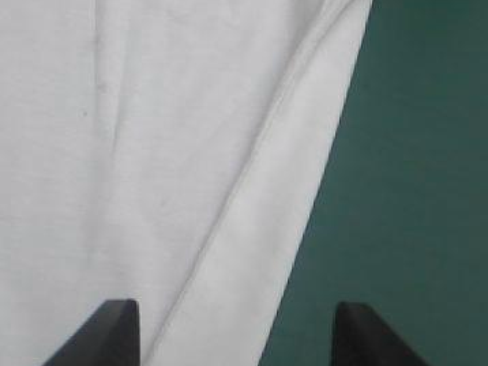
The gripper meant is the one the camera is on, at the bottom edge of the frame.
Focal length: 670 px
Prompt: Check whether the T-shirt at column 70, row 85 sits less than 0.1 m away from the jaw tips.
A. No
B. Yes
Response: A

